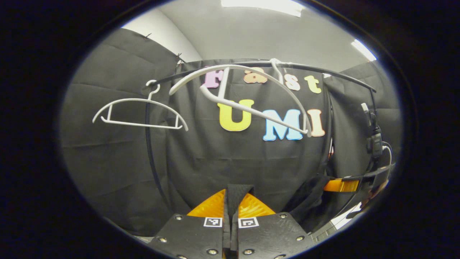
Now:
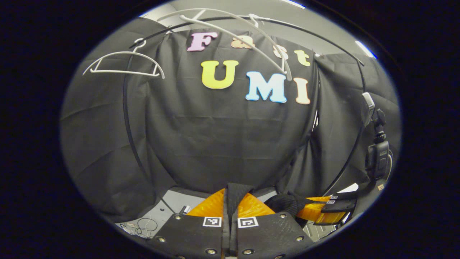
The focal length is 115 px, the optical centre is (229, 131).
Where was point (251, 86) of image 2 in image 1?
[267, 126]
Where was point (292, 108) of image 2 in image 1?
[308, 142]
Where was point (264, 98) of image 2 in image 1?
[281, 137]
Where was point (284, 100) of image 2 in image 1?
[300, 137]
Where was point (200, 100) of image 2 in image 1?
[219, 142]
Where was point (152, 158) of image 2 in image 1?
[172, 193]
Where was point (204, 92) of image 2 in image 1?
[222, 134]
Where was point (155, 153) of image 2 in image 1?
[175, 188]
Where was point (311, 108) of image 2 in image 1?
[325, 139]
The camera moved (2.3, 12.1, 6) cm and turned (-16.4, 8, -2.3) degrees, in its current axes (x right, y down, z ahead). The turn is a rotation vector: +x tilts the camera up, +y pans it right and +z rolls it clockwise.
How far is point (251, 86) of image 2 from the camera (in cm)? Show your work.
Match in image 1: (267, 126)
Lens distortion: too large to triangulate
Depth by eye ≈ 93.7 cm
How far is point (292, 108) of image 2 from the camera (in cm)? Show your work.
Match in image 1: (308, 142)
Lens distortion: too large to triangulate
Depth by eye ≈ 98.8 cm
